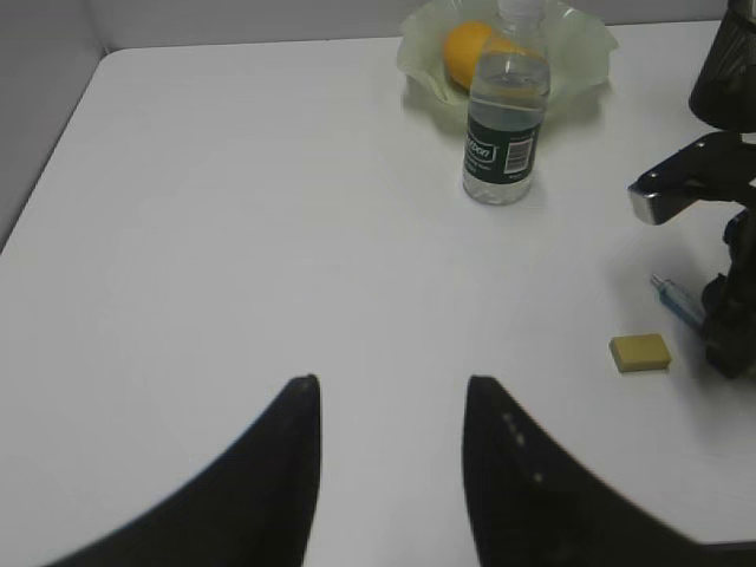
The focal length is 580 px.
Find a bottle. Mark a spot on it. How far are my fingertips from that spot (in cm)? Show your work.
Where the fingertips would meet: pixel (391, 435), depth ≈ 12.0 cm
Bottle: pixel (507, 112), depth ≈ 43.0 cm
Ahead = object depth - fingertip depth = 43.0 - 12.0 = 31.0 cm
Right of the fingertips ≈ 9.3 cm
Down from the fingertips ≈ -14.6 cm
Total distance = √(ahead² + right² + down²) = √(31.0² + 9.3² + (-14.6)²) = 35.5 cm
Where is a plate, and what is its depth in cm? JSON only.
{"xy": [591, 49], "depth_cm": 57.9}
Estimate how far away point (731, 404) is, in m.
0.371
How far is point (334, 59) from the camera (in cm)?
65.6
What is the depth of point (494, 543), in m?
0.094
